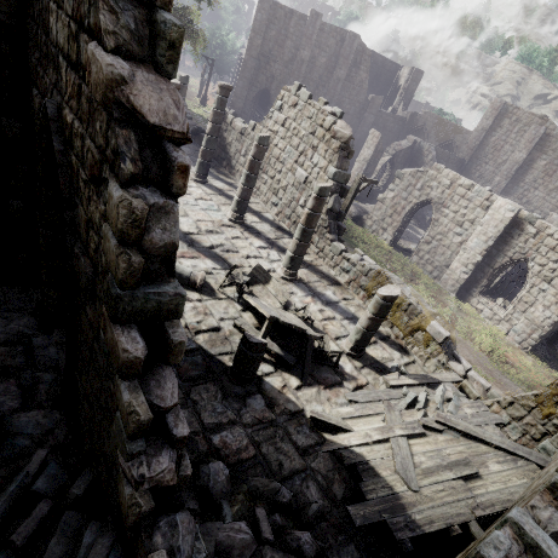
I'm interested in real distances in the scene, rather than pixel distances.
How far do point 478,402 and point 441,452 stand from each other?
95.3 inches

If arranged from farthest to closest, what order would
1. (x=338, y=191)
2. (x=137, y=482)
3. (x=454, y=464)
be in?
(x=338, y=191), (x=454, y=464), (x=137, y=482)

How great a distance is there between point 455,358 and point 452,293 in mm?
12805

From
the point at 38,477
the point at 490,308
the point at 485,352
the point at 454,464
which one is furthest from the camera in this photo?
the point at 490,308

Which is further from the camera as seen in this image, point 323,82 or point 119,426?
point 323,82

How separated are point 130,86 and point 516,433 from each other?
439 inches

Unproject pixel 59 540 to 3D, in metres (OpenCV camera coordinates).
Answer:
(-2.52, 3.01, 4.23)

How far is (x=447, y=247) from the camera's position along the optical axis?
77.9 ft

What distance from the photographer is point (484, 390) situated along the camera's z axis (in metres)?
10.7

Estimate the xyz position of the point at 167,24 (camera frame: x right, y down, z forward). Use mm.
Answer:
(-997, -2264, 3793)

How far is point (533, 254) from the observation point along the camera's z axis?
20150mm

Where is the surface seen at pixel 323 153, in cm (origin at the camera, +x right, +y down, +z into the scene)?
(171, -467, 1517)

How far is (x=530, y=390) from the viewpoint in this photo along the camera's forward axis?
643 inches

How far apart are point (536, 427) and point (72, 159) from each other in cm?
1119

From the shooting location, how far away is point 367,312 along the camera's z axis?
10.2 meters

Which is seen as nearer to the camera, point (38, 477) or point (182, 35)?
point (182, 35)

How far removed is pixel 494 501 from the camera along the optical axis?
677cm

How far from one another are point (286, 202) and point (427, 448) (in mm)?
11647

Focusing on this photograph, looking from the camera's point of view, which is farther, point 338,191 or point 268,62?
point 268,62

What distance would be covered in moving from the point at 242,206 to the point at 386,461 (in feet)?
34.3

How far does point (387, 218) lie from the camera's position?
2694 centimetres

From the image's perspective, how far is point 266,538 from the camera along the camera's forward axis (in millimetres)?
5020

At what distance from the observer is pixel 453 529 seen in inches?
247
